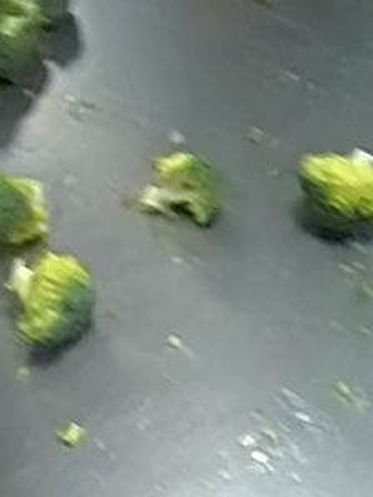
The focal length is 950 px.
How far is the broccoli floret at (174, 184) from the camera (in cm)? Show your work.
Edges: (140, 191), (218, 213)
Real size ~ 5.6 cm
Size in pixels = sqrt((218 - 140)**2 + (213 - 191)**2) = 81 px
Distance = focal length * real size / size in pixels = 950 * 5.6 / 81 = 65.7 cm
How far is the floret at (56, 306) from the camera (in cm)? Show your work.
Edges: (51, 251), (51, 349)
Real size ~ 6.1 cm
Size in pixels = 349 - 251 = 98 px
Distance = focal length * real size / size in pixels = 950 * 6.1 / 98 = 59.1 cm
